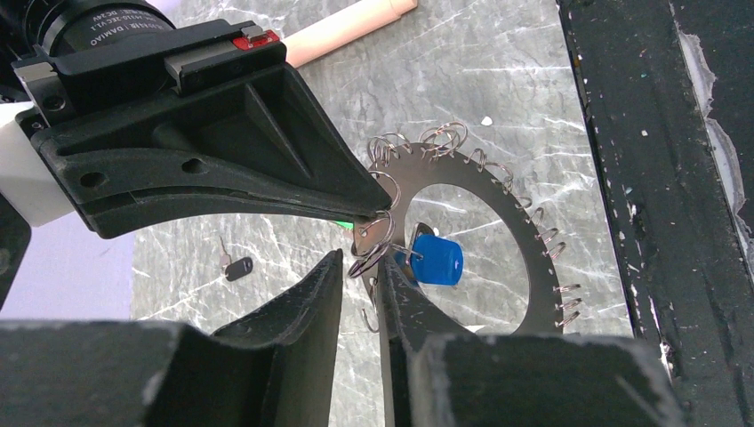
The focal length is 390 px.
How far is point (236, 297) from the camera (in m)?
0.490
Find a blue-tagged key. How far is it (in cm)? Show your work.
Location: (438, 266)
Edge pixels: (411, 255), (462, 266)
Size in the image = √((462 - 411)² + (266 - 255)²) = 52 px
Actual size ≈ 2.5 cm
Distance from the camera = focal length × actual size / size in the image = 390 × 2.5 / 52 = 18.8 cm
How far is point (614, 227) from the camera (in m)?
0.270
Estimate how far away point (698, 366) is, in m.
0.234
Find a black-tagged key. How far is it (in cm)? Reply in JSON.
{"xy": [239, 267], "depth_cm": 49.3}
